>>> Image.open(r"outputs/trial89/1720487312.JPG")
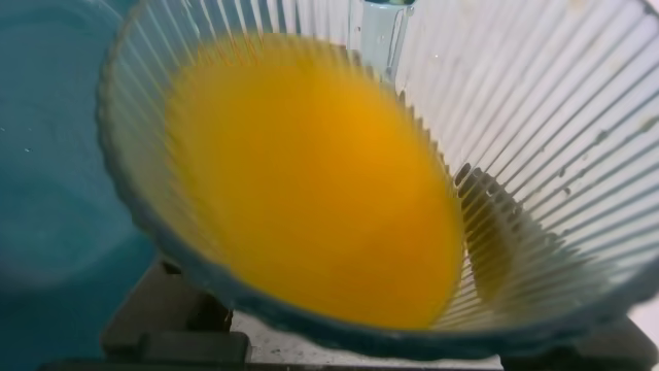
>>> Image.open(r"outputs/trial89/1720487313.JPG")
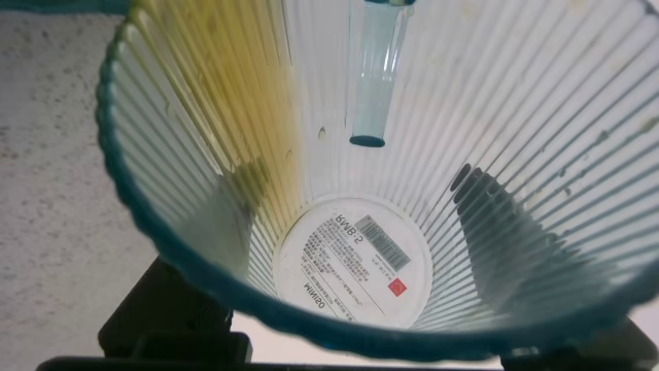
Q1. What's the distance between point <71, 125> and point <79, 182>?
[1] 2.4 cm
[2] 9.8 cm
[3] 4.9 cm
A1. 3

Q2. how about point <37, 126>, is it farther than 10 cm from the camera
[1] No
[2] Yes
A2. 2

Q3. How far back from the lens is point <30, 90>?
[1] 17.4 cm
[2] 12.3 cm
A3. 1

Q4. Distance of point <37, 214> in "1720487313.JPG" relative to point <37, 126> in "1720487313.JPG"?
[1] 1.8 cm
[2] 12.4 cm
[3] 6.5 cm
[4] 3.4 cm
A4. 3

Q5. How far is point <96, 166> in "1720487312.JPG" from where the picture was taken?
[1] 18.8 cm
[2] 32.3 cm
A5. 1

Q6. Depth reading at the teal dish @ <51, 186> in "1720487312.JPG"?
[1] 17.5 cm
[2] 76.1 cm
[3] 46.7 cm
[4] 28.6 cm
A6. 1

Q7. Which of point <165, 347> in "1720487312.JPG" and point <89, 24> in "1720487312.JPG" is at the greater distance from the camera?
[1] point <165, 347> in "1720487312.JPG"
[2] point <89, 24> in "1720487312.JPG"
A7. 2

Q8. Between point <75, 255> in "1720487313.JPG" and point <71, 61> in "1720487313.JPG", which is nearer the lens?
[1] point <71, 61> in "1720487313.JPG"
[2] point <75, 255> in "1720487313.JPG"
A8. 1

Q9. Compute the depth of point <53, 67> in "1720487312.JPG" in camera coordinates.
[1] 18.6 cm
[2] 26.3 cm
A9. 1

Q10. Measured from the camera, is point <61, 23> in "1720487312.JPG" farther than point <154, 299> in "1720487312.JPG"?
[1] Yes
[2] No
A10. 1

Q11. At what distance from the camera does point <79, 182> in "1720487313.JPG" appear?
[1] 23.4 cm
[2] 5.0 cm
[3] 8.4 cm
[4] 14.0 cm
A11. 1

